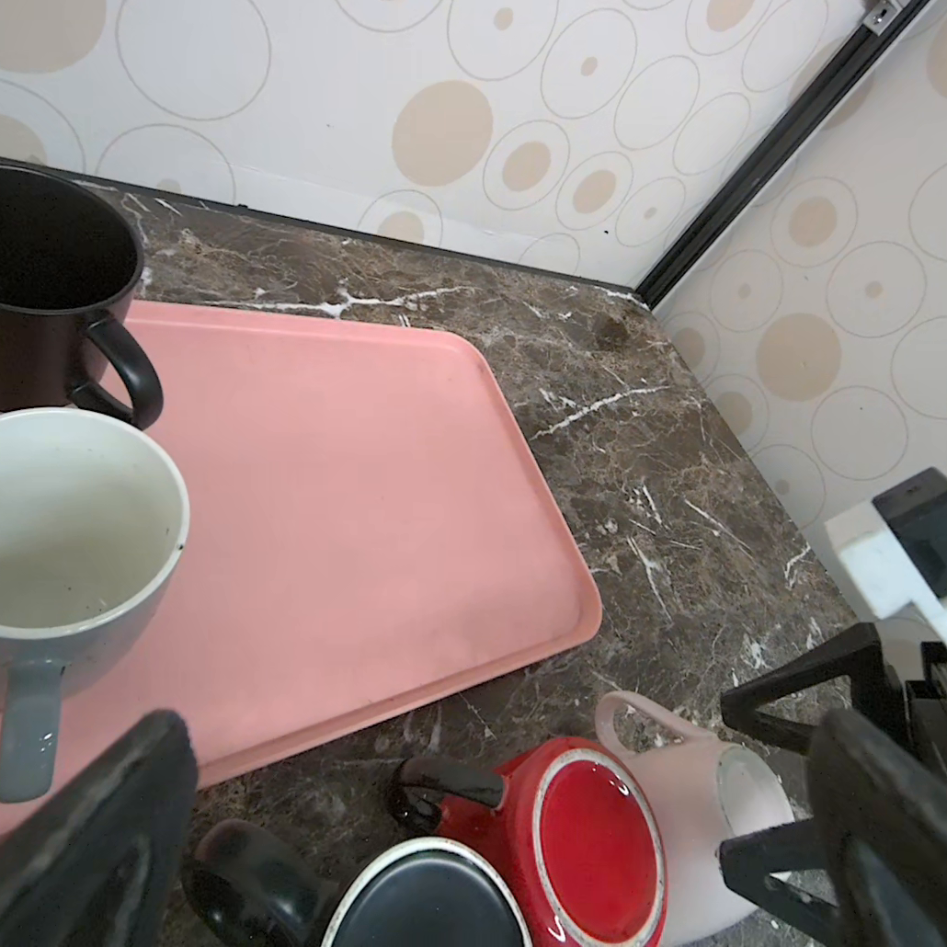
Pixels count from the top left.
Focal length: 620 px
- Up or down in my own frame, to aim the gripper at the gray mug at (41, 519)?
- Down.
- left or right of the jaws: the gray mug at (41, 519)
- Left.
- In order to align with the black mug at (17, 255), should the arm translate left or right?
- Left.
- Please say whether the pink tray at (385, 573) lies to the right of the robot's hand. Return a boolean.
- False
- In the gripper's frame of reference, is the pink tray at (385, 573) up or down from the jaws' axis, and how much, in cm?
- Down 17.6 cm.
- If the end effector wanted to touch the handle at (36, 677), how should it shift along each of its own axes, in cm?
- Left 14.1 cm, down 6.9 cm and forward 7.0 cm.
